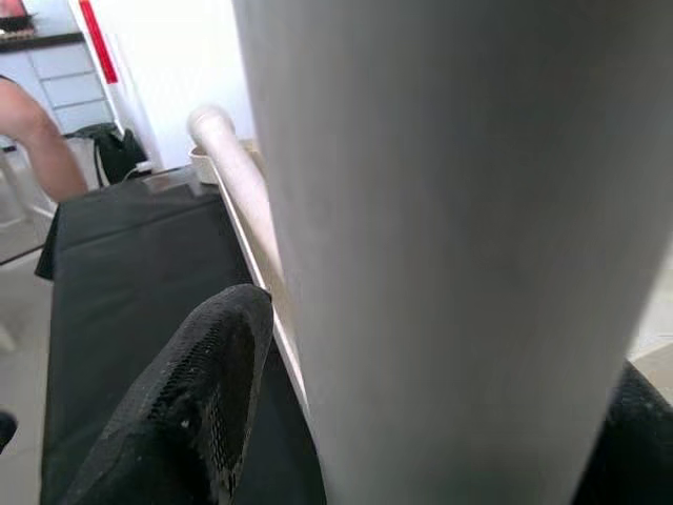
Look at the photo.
[INFO] the point at (240,307) to the point at (244,206) dist (centimeters): 28.7
[INFO] true distance the point at (65,228) to the point at (252,166) (centimeters): 21.8
[INFO] d(the point at (365,157), the point at (640,182)) (centimeters): 3.0
[INFO] closer to viewer the point at (240,307) vs the point at (146,258): point at (240,307)
[INFO] depth reading for the point at (252,166) (centimeters): 39.7
